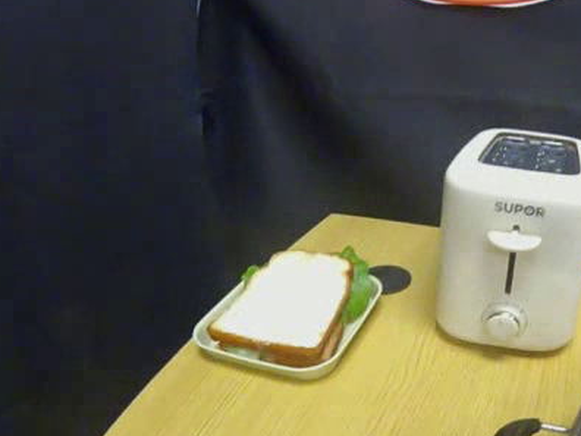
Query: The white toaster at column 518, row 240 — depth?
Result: 28.4 cm.
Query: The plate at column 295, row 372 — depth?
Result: 33.2 cm.
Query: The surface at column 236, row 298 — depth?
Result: 39.9 cm.
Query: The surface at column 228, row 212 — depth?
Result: 73.5 cm.
